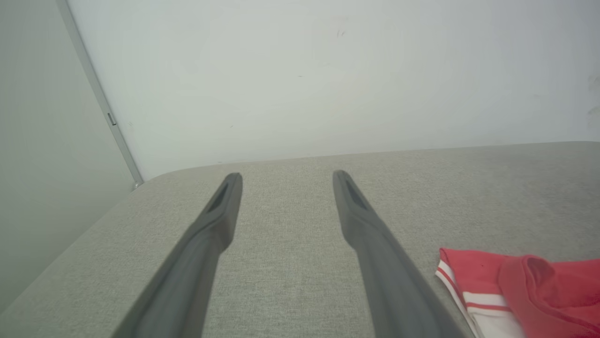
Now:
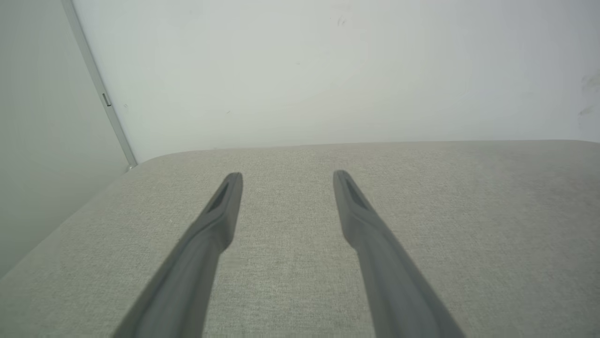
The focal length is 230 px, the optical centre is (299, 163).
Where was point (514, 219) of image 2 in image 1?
[529, 231]
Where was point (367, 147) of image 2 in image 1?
[372, 158]
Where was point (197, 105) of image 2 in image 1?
[201, 121]
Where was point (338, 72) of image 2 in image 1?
[340, 83]
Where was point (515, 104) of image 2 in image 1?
[521, 107]
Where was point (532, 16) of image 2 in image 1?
[533, 18]
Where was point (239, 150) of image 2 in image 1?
[243, 165]
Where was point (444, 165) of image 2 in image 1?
[452, 175]
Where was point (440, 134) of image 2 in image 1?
[446, 140]
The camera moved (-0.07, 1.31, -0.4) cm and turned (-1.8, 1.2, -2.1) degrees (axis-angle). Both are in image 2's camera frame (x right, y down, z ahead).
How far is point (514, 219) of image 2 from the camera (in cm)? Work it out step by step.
Match in image 1: (529, 231)
Lens distortion: too large to triangulate
Depth by eye ≈ 27.3 cm
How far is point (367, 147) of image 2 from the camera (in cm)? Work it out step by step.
Match in image 1: (372, 158)
Lens distortion: small
Corrected for the turn = (372, 158) rotated by (1.8, -1.2, 2.1) degrees = (367, 153)
Parallax in y = 153 − 147 = 6 px, too small to triangulate
Depth by eye ≈ 48.0 cm
